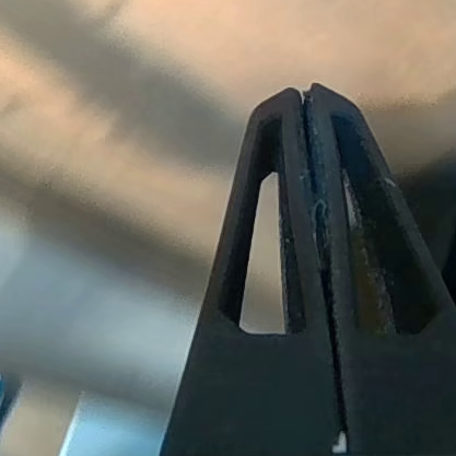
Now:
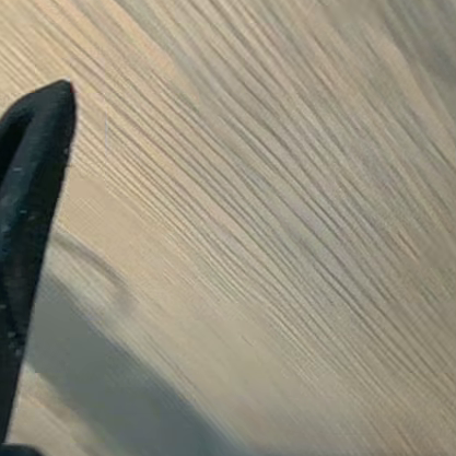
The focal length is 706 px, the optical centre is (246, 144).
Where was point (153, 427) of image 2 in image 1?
[163, 103]
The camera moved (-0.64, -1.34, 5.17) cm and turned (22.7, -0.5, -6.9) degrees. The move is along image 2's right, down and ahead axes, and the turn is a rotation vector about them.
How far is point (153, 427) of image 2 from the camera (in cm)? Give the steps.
In image 1: (163, 103)
Lens distortion: small
With the camera's turn undone = (163, 103) rotated by (-22.7, 0.5, 6.9) degrees = (153, 381)
Shift in y = 381 - 427 = -46 px
Pixels from centre = 381 - 144 = 237 px
Depth = (focal length * move down - pixels from centre * move ahead) / shift = (706 * (-1.34) - 237 * 5.17) / (-46) = (-946.04 - 1225.29) / (-46) = -2171.33 / (-46) = 47.2 cm
